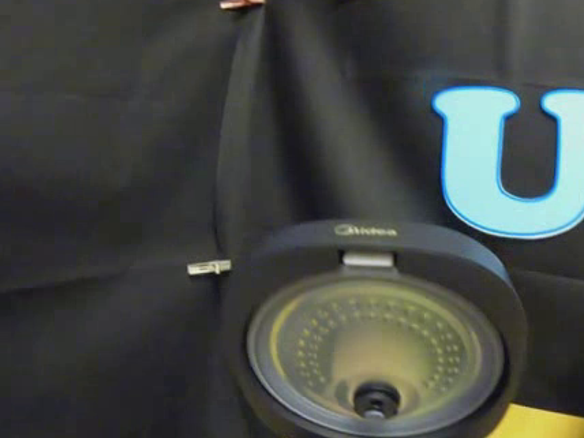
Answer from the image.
From where the camera sits, does pixel <115, 287> lie nearer than pixel <244, 416>?
1. No
2. Yes

2. Yes

From where the camera sits, does pixel <98, 300> lie nearer than pixel <354, 422>?
1. Yes
2. No

2. No

From where the camera sits, does pixel <401, 212> lie nearer than pixel <538, 365>?
1. No
2. Yes

1. No

How far is pixel <115, 287> located from pixel <354, 422>?
1. 103.1 centimeters
2. 66.3 centimeters

2. 66.3 centimeters

Estimate how far pixel <98, 300> lies from pixel <538, 365> in the physical scene.
1. 86.6 centimeters
2. 46.0 centimeters

1. 86.6 centimeters

